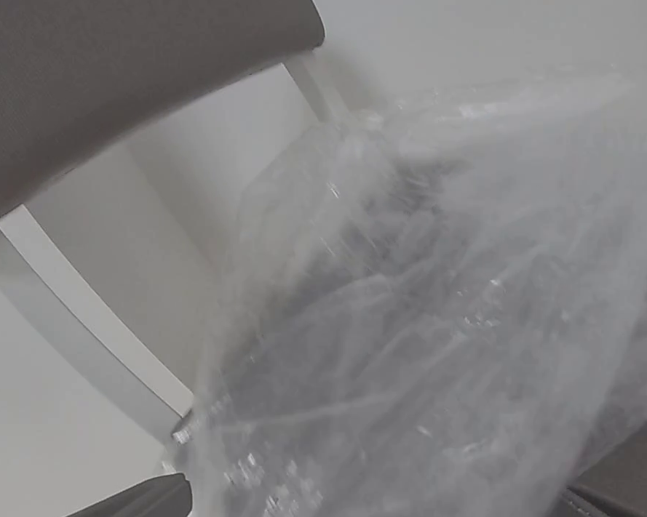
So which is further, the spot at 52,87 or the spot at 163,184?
The spot at 163,184

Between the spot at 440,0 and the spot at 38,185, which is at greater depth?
The spot at 440,0

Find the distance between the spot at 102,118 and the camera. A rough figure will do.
8 inches

